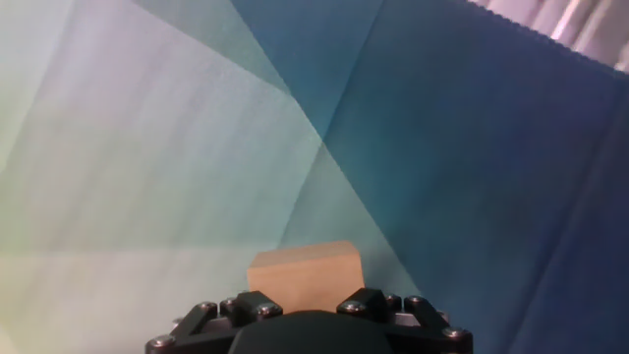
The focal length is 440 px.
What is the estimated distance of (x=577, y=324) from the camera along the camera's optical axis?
0.38 m

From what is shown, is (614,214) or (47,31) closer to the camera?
(47,31)

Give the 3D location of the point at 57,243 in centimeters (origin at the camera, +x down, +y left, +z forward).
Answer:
(5.7, 20.9, 35.9)

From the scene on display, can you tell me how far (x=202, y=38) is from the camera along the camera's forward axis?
35.9 centimetres

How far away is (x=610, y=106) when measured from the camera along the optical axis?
1.237 feet

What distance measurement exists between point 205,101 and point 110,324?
0.644 feet

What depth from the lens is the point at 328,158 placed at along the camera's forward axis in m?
0.37

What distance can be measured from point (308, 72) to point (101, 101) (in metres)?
0.17

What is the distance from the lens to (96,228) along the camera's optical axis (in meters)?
0.36

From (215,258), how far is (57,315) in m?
0.13

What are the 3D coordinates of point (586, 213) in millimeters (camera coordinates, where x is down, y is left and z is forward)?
(35, -228, 378)

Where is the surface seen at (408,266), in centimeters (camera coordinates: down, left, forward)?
(7.9, -7.6, 37.3)

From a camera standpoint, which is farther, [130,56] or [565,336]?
[565,336]

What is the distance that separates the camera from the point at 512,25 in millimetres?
371

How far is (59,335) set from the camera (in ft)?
1.18

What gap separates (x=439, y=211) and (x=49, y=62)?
0.34 meters

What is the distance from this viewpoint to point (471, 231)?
1.227 feet

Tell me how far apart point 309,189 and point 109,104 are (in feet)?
0.57

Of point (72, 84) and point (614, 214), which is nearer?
point (72, 84)

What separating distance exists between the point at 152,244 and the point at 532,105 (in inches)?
13.15

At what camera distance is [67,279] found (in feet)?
1.18
